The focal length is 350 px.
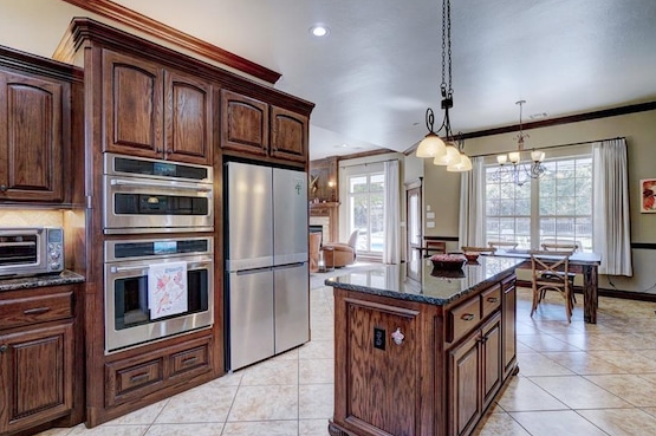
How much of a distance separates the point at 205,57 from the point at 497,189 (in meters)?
5.49

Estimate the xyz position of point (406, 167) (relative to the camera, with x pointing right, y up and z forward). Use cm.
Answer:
(199, 131, 904)

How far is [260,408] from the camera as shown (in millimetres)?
2292

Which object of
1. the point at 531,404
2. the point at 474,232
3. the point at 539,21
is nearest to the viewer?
the point at 531,404

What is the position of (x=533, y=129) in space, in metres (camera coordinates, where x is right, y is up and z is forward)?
(3.51, 1.51, 6.11)

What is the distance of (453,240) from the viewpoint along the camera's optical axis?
697 centimetres

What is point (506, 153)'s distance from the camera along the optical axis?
6336mm

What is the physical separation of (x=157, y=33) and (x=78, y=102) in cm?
100

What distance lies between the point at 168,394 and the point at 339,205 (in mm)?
8192

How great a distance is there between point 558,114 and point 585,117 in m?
0.40

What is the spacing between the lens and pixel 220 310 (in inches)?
104

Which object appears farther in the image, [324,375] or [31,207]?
[324,375]

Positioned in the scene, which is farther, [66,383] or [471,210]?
[471,210]

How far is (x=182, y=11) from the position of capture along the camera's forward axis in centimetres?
262

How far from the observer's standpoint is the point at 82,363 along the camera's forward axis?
2003 mm

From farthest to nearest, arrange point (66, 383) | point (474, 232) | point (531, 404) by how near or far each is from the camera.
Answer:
point (474, 232)
point (531, 404)
point (66, 383)

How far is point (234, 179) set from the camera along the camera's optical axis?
273cm

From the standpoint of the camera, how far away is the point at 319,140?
7955mm

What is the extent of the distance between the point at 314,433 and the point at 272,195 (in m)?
1.81

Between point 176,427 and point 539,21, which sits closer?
point 176,427

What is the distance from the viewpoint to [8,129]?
1957 millimetres

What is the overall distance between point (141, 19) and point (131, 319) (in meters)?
2.28

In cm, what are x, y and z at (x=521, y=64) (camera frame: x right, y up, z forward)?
(205, 163, 380)
